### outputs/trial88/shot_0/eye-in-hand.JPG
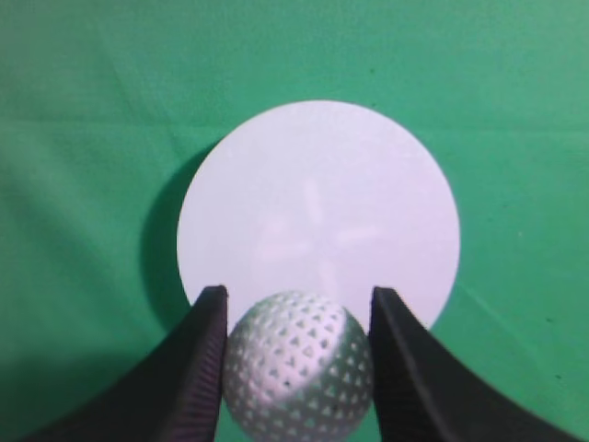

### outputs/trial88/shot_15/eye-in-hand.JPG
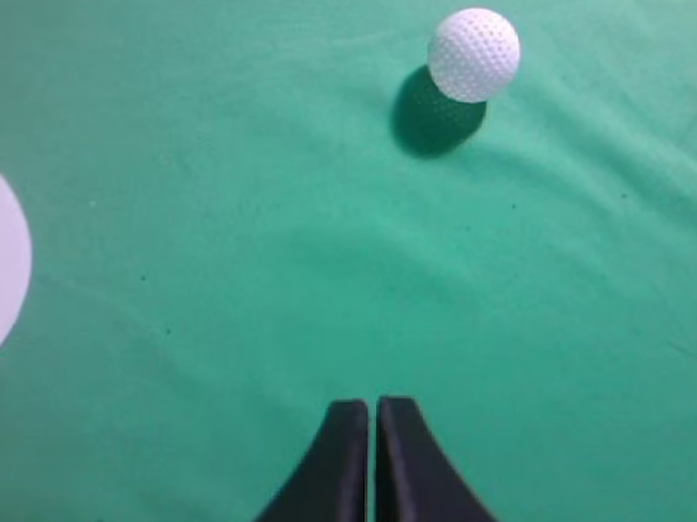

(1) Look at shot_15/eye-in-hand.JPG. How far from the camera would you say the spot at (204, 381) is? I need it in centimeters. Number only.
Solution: 28.0
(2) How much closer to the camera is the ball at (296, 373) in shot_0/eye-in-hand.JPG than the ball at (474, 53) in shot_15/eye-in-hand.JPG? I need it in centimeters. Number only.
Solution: 20.1
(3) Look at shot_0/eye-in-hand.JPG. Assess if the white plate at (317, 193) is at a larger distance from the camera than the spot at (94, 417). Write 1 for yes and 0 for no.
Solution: 1
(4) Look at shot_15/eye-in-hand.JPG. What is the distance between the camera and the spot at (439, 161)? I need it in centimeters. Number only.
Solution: 32.2
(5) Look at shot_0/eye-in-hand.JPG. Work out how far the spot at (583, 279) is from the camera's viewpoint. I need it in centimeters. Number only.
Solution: 18.9
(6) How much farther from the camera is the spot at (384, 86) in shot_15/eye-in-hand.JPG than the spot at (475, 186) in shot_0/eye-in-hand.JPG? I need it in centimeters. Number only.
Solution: 13.8
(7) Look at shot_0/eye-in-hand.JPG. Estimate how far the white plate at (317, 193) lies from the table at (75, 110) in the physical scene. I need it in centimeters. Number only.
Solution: 11.4
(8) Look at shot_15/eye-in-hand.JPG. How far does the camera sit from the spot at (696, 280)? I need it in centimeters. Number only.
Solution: 31.9
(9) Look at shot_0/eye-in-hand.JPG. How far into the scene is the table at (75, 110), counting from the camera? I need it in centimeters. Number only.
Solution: 20.2
